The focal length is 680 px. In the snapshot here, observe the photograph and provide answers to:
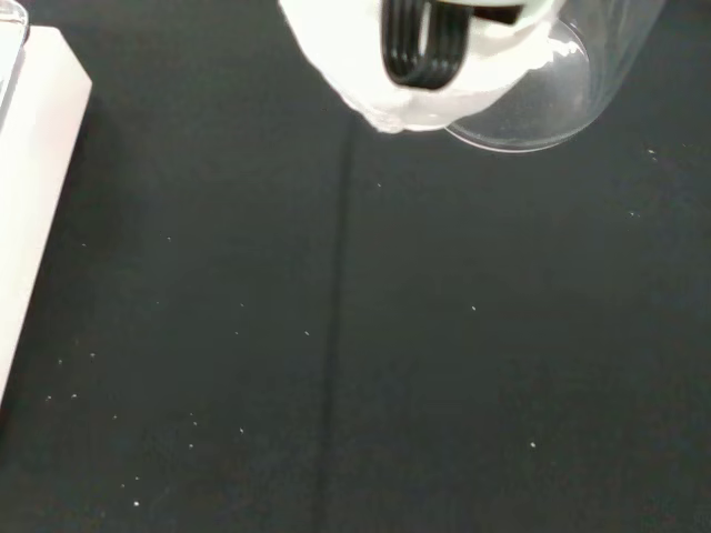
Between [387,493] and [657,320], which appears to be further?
[657,320]

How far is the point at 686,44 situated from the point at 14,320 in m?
0.431

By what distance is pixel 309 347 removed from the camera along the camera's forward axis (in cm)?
36.5

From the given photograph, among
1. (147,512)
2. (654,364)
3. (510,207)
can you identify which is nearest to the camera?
(147,512)

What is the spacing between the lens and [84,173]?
1.317 feet

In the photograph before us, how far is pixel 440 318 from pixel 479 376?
3.8cm

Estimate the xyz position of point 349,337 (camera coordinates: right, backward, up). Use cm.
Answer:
(-0.5, -36.7, -3.8)

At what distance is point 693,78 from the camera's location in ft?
1.405

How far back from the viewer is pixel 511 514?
0.335m

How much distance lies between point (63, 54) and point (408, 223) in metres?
0.214

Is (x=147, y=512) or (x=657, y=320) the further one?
(x=657, y=320)

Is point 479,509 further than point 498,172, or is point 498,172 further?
point 498,172

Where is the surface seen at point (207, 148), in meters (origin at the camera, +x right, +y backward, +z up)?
(-0.091, -0.408, 0.072)

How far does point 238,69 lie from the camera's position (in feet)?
1.407

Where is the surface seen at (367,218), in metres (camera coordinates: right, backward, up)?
(0.005, -0.393, 0.029)

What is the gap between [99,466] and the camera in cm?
34.2

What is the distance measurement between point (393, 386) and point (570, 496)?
0.333ft

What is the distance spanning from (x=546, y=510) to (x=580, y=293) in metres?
0.117

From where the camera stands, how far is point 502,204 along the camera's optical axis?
396mm

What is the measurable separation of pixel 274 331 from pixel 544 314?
14.8cm

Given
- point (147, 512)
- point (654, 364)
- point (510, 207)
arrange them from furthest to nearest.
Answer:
1. point (510, 207)
2. point (654, 364)
3. point (147, 512)

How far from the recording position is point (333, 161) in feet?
1.332

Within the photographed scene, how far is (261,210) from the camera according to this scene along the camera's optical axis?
394 millimetres
